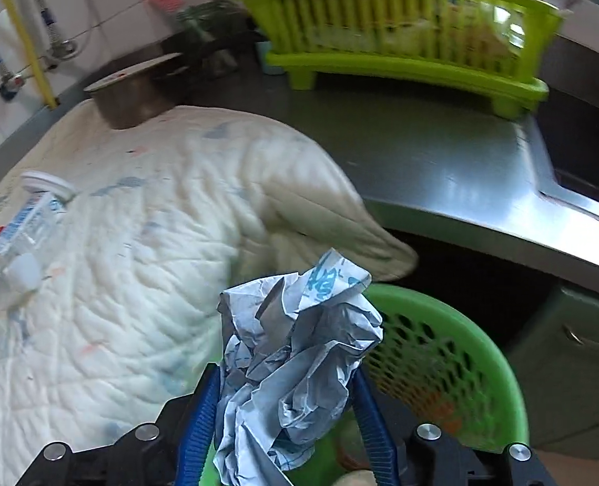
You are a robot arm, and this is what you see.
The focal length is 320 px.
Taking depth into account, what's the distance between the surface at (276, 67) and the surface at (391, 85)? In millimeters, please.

I'd say 211 mm.

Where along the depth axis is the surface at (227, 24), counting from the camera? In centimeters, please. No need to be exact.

About 54 cm from the camera.

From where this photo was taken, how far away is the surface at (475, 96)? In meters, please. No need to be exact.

Looks like 0.40 m.

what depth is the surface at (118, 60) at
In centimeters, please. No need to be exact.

Depth: 59 cm.

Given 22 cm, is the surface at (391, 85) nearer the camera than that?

no

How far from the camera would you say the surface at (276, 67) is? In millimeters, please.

I'd say 522 mm.

